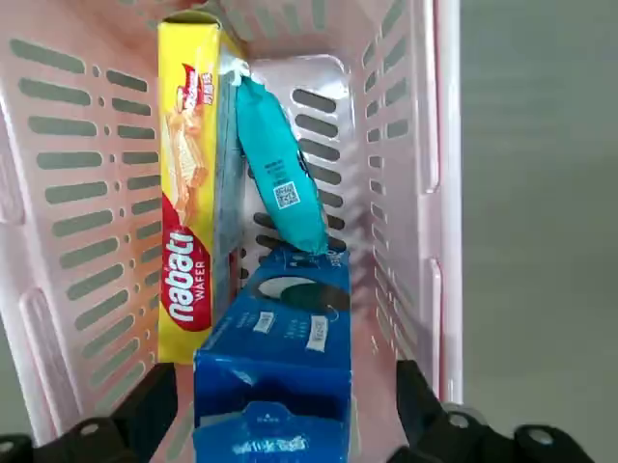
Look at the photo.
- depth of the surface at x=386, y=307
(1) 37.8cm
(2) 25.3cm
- 2
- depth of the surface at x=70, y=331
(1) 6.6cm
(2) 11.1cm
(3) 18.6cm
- 3
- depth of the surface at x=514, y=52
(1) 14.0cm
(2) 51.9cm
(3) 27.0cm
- 3
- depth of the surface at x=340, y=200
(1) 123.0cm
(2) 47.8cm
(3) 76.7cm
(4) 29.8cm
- 4
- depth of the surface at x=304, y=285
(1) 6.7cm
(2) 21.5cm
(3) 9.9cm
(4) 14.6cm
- 2
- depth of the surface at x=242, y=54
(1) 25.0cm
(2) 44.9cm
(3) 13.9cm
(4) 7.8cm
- 1
